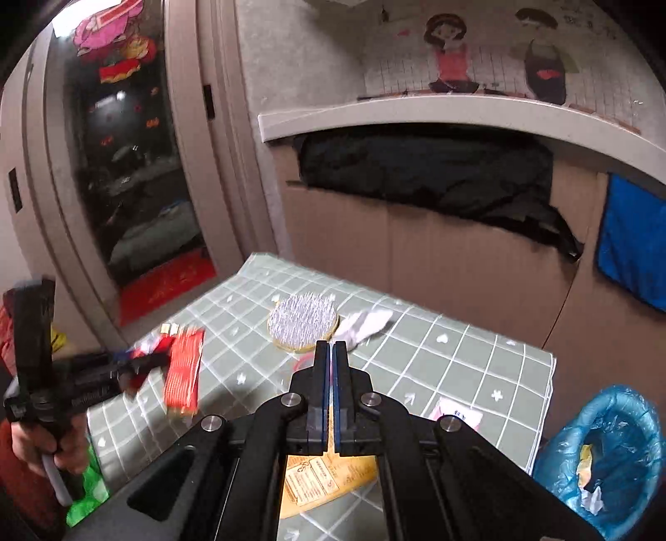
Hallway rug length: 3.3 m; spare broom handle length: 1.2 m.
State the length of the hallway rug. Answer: 3.3 m
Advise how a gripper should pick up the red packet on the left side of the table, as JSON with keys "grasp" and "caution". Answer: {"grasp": "close the jaws gently across its narrow sides", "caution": "avoid squeezing hard, as the packaging could crush or tear"}
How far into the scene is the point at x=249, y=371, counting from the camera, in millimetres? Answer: Approximately 328 mm.
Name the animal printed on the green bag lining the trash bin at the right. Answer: The bin's bag is blue, with no animal visible.
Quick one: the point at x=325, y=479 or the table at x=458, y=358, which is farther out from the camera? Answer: The table.
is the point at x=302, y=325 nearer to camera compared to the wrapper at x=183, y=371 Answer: No.
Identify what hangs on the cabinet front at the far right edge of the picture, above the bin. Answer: A blue cloth
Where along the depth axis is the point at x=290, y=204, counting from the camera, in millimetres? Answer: Approximately 898 mm.
